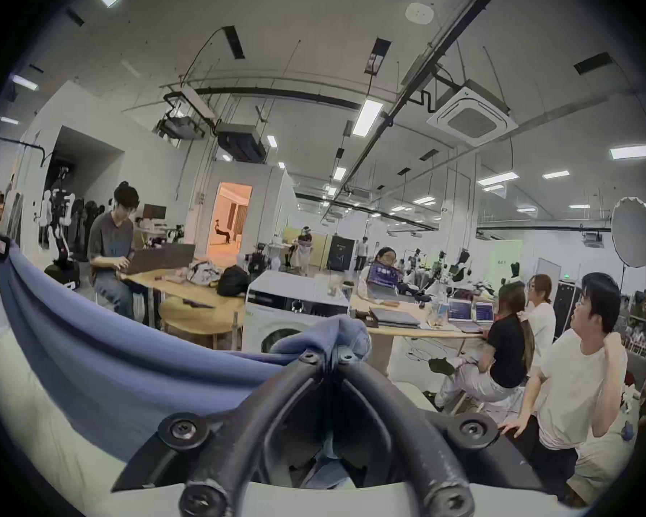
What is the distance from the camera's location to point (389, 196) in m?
8.21

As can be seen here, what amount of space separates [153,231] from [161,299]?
3512 millimetres

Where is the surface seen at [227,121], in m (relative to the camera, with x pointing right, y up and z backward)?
(-2.842, 4.031, -4.757)

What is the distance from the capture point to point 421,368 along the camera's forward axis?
6.384 feet

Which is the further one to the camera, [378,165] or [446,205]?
[378,165]

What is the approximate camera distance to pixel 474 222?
526.8cm

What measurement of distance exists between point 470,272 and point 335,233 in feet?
17.22

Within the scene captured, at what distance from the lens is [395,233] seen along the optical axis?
7.81 m

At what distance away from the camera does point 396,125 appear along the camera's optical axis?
5111mm

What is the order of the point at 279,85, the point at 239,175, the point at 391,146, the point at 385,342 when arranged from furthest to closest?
the point at 391,146
the point at 239,175
the point at 279,85
the point at 385,342

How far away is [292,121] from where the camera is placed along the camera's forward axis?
581.5cm

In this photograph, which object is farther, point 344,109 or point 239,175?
point 239,175

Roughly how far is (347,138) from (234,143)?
3.98 m

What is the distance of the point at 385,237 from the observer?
25.127 feet

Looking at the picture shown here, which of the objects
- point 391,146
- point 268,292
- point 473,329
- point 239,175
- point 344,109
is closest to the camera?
point 268,292

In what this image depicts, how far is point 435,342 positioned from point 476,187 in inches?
215.05

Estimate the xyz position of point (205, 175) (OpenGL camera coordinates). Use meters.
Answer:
(-3.508, 2.445, -5.155)

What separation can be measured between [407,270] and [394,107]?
4832mm

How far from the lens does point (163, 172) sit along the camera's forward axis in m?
4.09

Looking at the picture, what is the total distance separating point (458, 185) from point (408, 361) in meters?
5.67

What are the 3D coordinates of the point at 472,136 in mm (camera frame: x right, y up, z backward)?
(2285, 1870, -2217)

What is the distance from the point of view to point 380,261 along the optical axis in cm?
186.5
